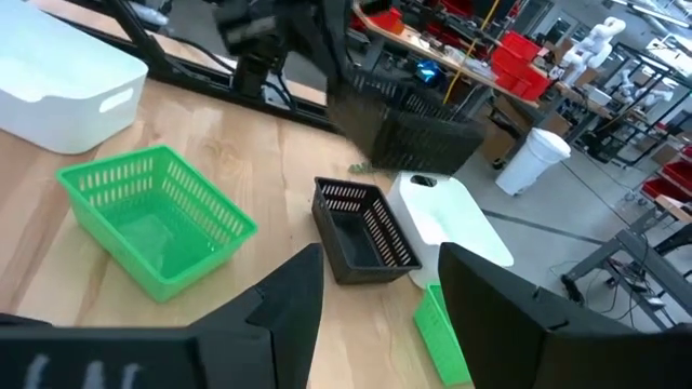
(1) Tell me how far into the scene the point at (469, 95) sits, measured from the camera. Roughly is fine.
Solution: roughly 3.0 m
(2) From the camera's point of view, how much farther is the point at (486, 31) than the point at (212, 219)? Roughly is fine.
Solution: roughly 3.1 m
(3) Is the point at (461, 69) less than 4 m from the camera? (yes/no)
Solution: yes
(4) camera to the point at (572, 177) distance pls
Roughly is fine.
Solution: roughly 4.5 m
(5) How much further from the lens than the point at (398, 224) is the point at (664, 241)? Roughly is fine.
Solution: roughly 2.0 m
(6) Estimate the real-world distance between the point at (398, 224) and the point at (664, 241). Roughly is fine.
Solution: roughly 2.9 m
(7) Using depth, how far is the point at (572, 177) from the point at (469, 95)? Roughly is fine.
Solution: roughly 2.5 m
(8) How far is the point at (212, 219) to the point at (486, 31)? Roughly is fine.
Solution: roughly 3.9 m
